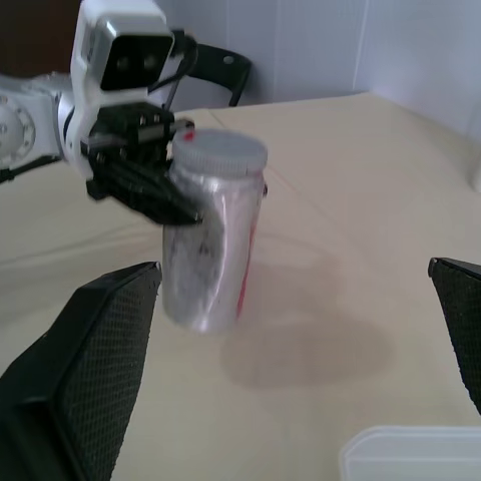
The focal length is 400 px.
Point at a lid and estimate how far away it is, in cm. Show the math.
Position in the image: (204, 150)
Edge pixels: (173, 150), (267, 155)
Size in pixels = √((267 - 173)² + (155 - 150)²) = 94 px
Physical size ≈ 5.1 cm
Depth = focal length · physical size / size in pixels = 400 · 5.1 / 94 = 21.7 cm
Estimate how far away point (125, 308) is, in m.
0.08
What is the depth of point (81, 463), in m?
0.06
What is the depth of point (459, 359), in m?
0.09
